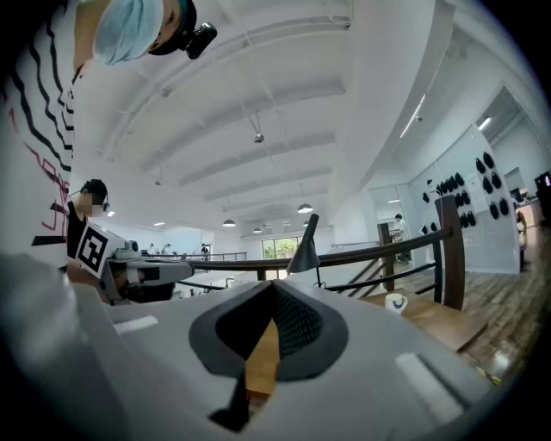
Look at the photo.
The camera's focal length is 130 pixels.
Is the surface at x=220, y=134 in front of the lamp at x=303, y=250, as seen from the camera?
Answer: no
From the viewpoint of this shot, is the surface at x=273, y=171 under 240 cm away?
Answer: no
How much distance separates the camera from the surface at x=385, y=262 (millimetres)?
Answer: about 1881 mm
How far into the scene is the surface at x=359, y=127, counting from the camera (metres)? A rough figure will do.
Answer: about 1.80 m
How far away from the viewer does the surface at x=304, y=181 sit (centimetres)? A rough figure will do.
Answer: about 521 cm
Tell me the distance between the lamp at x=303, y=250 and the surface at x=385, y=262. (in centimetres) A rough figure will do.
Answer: about 242 cm
